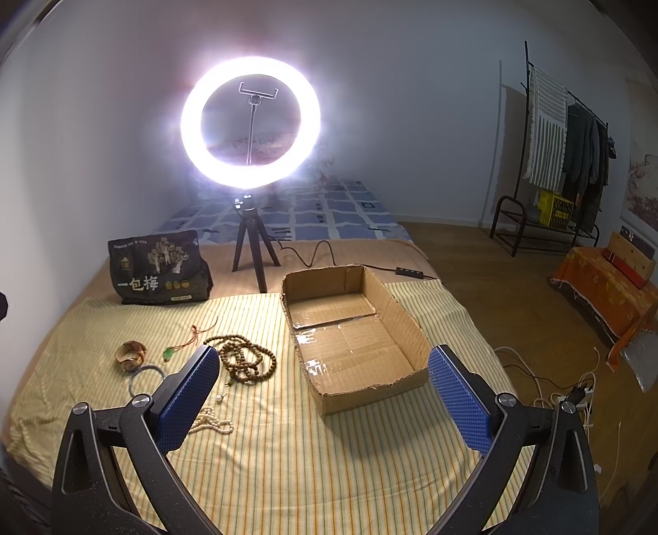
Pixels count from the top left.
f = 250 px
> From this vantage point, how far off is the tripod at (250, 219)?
The camera sees the tripod at (250, 219) at a depth of 49.4 cm.
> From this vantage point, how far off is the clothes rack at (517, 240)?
The camera sees the clothes rack at (517, 240) at a depth of 137.1 cm.
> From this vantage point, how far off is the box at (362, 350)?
The camera sees the box at (362, 350) at a depth of 38.5 cm.
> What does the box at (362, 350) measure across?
The estimated width of the box at (362, 350) is 18.4 cm.
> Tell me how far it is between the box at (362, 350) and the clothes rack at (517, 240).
From the box at (362, 350) to the clothes rack at (517, 240) it is 165.6 cm.
